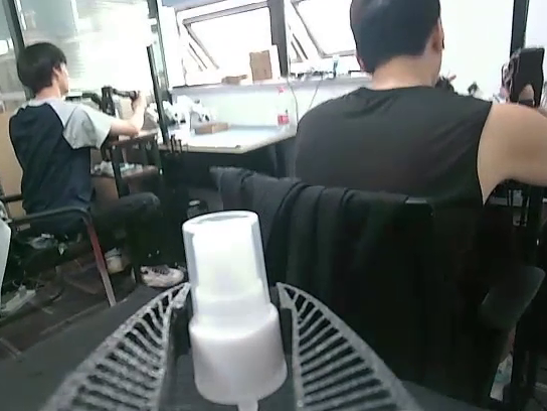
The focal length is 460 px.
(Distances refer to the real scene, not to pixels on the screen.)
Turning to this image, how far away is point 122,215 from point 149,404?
77.22 inches

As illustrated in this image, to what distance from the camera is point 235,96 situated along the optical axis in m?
2.656

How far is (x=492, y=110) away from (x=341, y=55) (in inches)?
68.98

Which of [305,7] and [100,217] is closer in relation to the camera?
[100,217]

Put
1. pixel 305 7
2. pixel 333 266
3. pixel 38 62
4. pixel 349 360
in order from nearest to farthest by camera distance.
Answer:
pixel 349 360, pixel 333 266, pixel 38 62, pixel 305 7

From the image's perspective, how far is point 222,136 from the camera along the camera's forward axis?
2.277 metres

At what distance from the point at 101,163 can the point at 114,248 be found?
0.399 meters

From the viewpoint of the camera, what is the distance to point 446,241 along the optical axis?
687mm

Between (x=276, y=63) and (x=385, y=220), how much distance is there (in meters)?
2.070

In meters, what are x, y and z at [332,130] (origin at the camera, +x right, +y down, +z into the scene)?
(0.103, -0.131, 0.801)

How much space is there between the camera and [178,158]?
2154mm

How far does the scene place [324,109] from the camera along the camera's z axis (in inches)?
33.05

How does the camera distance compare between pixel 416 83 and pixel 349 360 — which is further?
pixel 416 83

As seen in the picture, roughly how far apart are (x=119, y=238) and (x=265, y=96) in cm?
112.8

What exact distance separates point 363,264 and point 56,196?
1.576 meters

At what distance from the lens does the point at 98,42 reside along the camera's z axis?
2.935 meters

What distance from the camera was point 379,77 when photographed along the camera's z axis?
2.754 ft

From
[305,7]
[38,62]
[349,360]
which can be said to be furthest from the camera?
[305,7]

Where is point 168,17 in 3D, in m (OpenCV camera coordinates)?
(-0.690, -1.231, 2.998)

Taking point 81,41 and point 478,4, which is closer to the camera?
point 478,4

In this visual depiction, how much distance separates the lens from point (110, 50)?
9.778 feet

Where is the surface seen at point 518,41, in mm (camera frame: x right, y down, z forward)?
(665, -444, 1273)

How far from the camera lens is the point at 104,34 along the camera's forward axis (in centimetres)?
294.7
